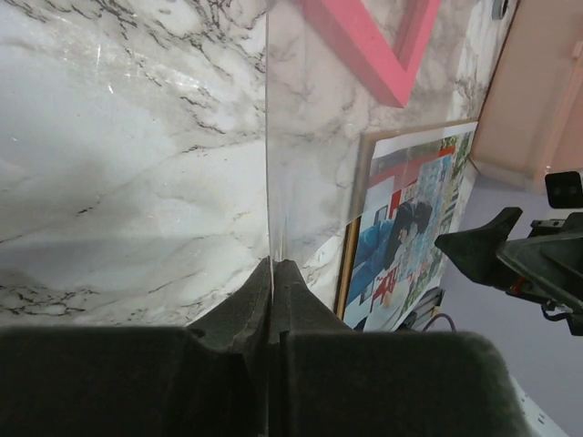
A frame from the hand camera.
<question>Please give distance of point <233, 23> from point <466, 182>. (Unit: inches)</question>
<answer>My estimate is 25.3 in.</answer>
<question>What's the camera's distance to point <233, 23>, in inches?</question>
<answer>Roughly 6.2 in.</answer>
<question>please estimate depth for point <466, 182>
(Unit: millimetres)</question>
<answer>It's roughly 686 mm from the lens.</answer>
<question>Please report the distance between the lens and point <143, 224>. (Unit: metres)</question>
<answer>That's 0.152 m.</answer>
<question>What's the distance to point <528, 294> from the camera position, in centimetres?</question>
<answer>The camera is 35.4 cm from point <528, 294>.</answer>
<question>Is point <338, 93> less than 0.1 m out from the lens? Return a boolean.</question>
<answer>false</answer>
